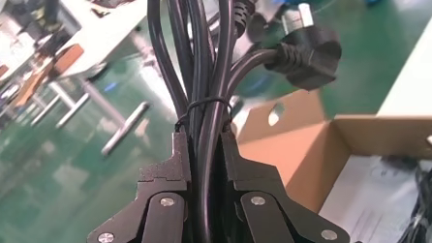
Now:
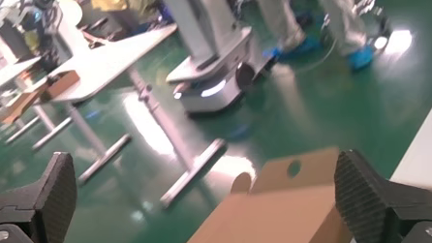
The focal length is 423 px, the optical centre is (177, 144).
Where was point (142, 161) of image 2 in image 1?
[162, 126]
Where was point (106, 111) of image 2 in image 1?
[124, 81]
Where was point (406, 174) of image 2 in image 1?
[392, 109]
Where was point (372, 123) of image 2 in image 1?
[392, 58]
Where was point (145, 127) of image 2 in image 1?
[162, 92]
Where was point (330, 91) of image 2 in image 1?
[346, 30]
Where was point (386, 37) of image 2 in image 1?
out of view
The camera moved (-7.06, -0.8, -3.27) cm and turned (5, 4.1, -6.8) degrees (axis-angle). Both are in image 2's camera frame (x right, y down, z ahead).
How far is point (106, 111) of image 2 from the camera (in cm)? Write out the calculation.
In image 1: (124, 81)
Lens distortion: small
Corrected for the turn = (124, 81) rotated by (-5, -4.1, 6.8) degrees = (99, 110)
Disparity in x = 99 - 106 = -7 px, too small to triangulate
Estimated depth ≈ 428.9 cm
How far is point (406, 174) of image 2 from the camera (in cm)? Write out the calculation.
In image 1: (392, 109)
Lens distortion: small
Corrected for the turn = (392, 109) rotated by (-5, -4.1, 6.8) degrees = (355, 170)
Disparity in x = 355 - 406 = -51 px
Pixels from centre = 355 - 177 = 178 px
Depth = (focal length * move right - pixels from centre * move ahead) / disparity = (423 * (-7.06) - 178 * (-3.27)) / (-51) = (-2986.38 - (-582.06)) / (-51) = -2404.32 / (-51) = 47.1 cm
